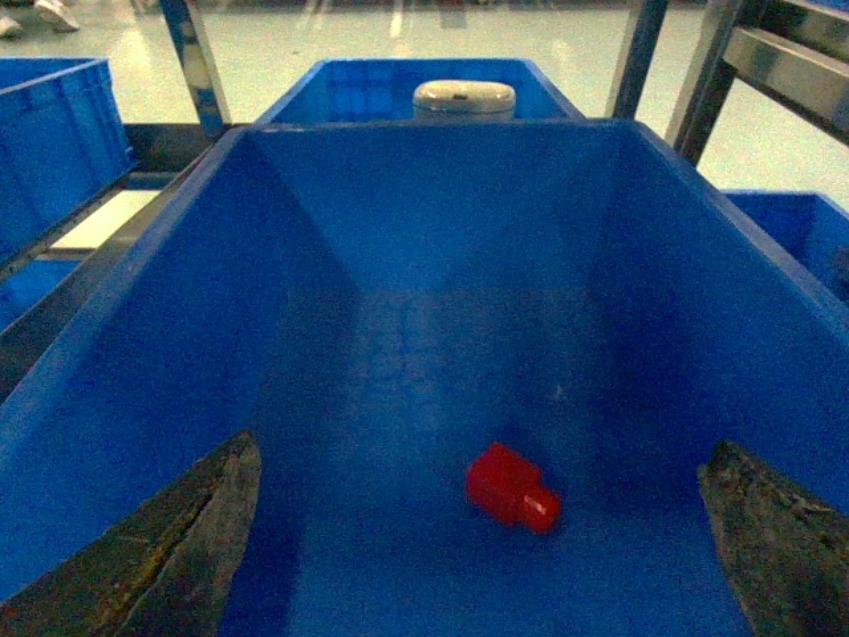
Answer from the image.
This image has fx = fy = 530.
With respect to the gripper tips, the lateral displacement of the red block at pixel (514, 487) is 37 millimeters right.
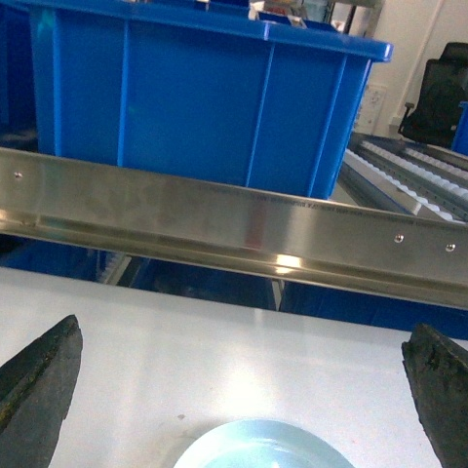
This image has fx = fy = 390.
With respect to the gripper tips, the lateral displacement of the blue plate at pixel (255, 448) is 30 millimeters right.
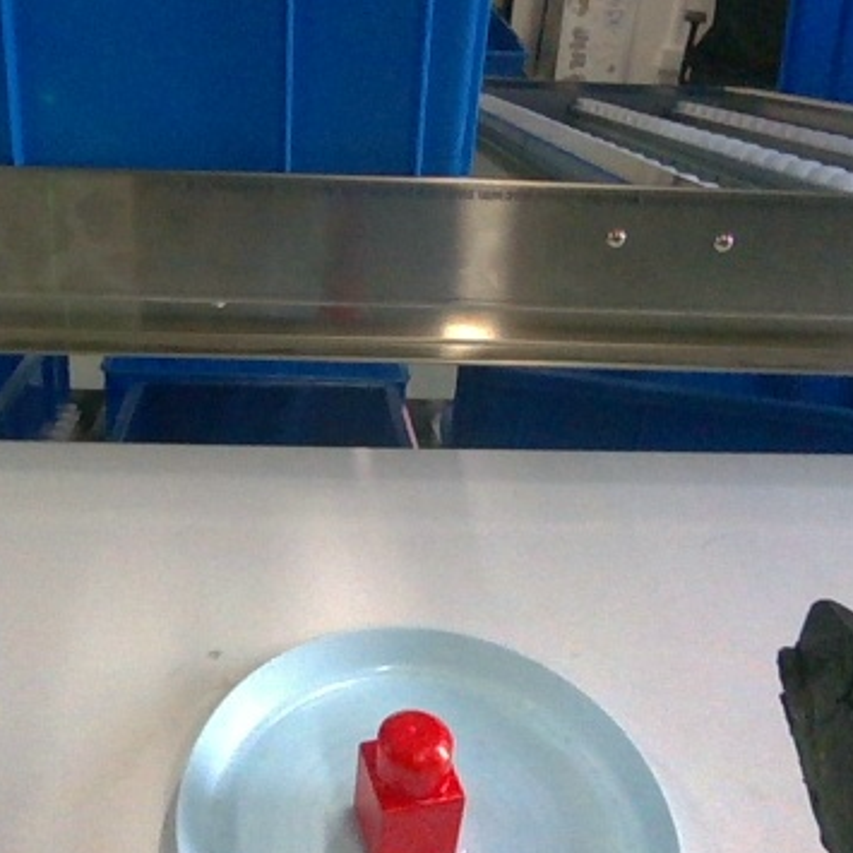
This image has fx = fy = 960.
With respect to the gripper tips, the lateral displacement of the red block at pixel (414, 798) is 26 millimeters right.
